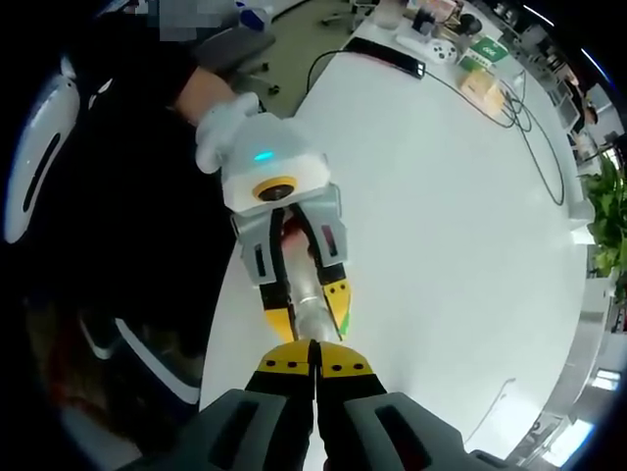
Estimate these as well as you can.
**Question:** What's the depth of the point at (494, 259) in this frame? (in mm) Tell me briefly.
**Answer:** From the viewpoint of this photo, the point at (494, 259) is 254 mm away.

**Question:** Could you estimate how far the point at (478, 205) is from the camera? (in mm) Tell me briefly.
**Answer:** Along the camera's viewing axis, the point at (478, 205) is 259 mm out.

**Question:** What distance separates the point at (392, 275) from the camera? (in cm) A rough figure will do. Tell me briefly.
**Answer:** The point at (392, 275) lies at roughly 24 cm from the camera.

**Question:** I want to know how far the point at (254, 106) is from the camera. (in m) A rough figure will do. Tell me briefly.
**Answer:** The distance from the camera to the point at (254, 106) is 0.11 m.

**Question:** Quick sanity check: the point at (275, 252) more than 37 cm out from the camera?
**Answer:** No.

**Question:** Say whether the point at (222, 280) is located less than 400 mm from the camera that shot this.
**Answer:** Yes.

